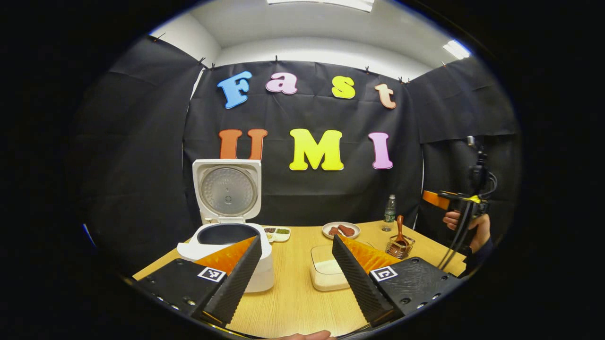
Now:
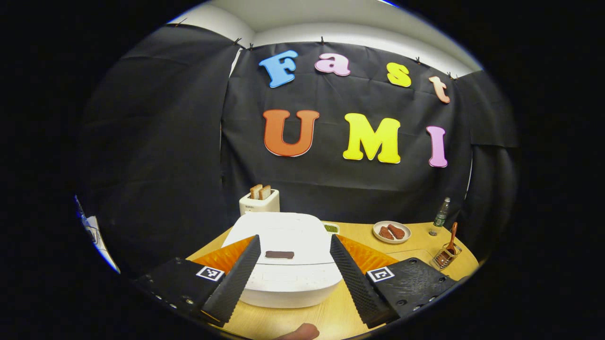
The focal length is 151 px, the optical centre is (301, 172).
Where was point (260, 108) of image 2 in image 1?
[216, 128]
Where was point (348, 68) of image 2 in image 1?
[295, 86]
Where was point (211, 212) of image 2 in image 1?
[179, 225]
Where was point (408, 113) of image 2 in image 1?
[350, 123]
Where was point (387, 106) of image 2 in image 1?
[329, 119]
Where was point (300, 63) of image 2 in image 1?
[253, 83]
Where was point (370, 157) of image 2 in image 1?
[315, 167]
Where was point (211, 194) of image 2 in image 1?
[178, 208]
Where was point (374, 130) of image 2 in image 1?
[317, 142]
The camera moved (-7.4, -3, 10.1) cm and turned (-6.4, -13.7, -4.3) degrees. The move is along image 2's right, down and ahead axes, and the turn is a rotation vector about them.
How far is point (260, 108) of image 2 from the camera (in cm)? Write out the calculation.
Match in image 1: (216, 128)
Lens distortion: too large to triangulate
Estimated depth ≈ 79.1 cm
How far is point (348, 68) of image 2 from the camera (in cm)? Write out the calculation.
Match in image 1: (295, 86)
Lens distortion: too large to triangulate
Estimated depth ≈ 68.2 cm
